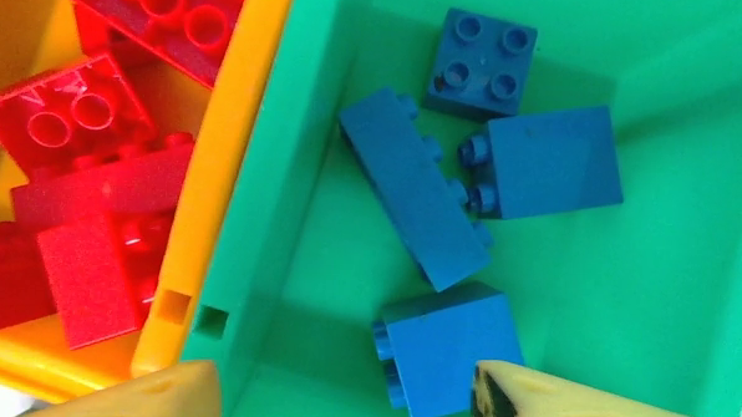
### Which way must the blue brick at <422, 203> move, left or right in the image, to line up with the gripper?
left

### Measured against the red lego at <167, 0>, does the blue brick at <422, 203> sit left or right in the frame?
right

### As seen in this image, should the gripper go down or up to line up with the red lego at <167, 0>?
up

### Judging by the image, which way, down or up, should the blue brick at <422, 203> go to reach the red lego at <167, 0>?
up

